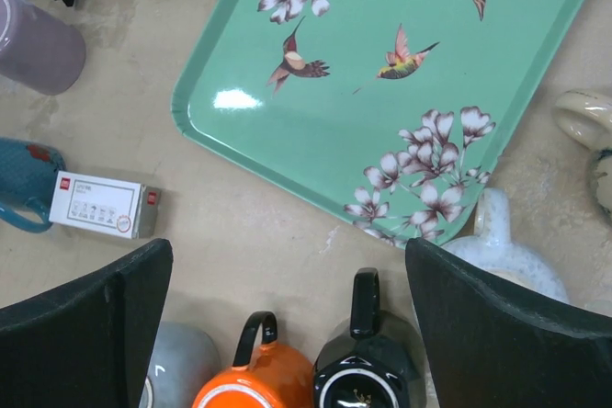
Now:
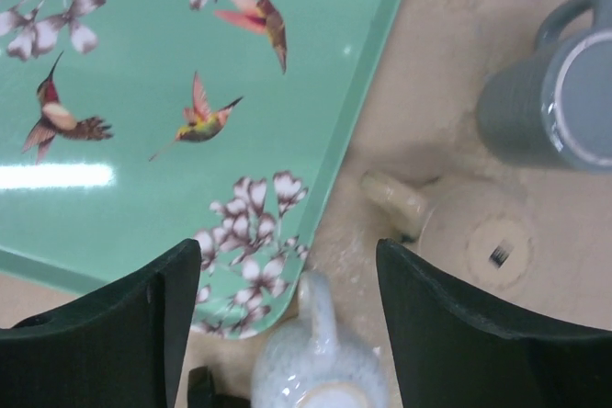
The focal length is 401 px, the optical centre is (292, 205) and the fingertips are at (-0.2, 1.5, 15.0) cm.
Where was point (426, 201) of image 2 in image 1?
out of view
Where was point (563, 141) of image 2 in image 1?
out of view
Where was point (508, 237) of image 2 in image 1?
out of view
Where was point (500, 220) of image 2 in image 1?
out of view
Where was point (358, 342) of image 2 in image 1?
[535, 250]
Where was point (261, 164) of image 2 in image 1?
[450, 99]
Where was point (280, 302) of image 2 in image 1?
[455, 224]
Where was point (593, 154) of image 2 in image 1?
out of view
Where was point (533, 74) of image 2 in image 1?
out of view
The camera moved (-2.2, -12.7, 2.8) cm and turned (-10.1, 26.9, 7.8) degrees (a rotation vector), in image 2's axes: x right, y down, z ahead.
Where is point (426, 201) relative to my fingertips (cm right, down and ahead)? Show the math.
Same point in image 1: out of view, so can't triangulate
Depth: about 27.5 cm
Right of the camera = (x - centre x) * depth / focal length = (426 - 292) * 27.5 / 401 = 9.2 cm
Down from the camera = (y - centre y) * depth / focal length = (201 - 205) * 27.5 / 401 = -0.3 cm
From the fingertips = (right, down, depth) - fingertips = (9.2, -0.3, 27.5) - (-0.2, 1.5, 15.0) = (9.4, -1.8, 12.5) cm
Is that point where the fingertips would close? no
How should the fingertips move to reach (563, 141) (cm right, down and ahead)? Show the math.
Same point in image 1: out of view, so can't triangulate
Depth: about 26.6 cm
Right of the camera: about 18.3 cm
Down from the camera: about -4.2 cm
From the fingertips = (right, down, depth) - fingertips = (18.3, -4.2, 26.6) - (-0.2, 1.5, 15.0) = (18.5, -5.7, 11.6) cm
Is that point where the fingertips would close? no
